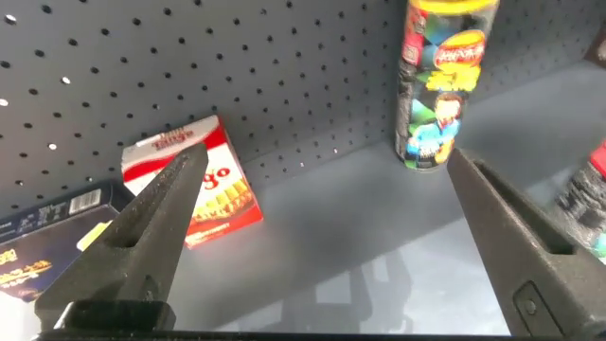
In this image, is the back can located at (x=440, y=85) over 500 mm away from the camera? No
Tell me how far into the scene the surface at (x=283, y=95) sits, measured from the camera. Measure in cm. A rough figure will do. The camera is 34 cm from the surface at (x=283, y=95).
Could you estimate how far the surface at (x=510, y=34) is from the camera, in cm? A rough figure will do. Around 42 cm.
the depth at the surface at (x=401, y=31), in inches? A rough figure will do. Its depth is about 13 in.
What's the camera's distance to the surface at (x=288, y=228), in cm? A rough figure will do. The camera is 38 cm from the surface at (x=288, y=228).
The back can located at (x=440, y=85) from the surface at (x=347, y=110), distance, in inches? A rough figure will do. Close to 4 in.
